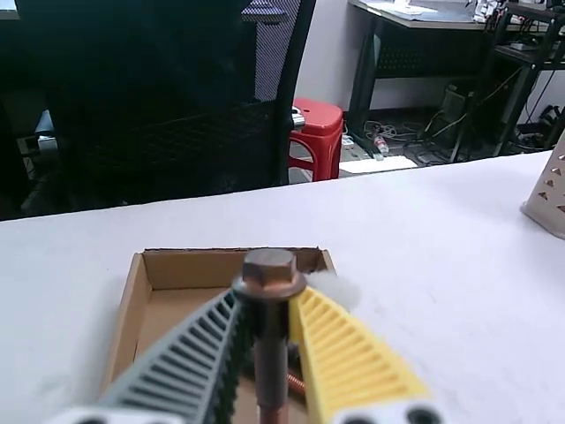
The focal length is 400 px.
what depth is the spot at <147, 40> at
around 25.4 in

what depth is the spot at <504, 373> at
around 11.7 in

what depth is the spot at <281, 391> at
around 4.8 in

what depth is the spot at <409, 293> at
around 14.0 in

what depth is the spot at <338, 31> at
around 86.1 in

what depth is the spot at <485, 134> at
around 87.1 in

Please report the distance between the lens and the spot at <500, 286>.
around 14.7 in

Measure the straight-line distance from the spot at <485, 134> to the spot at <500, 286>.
around 83.4 in

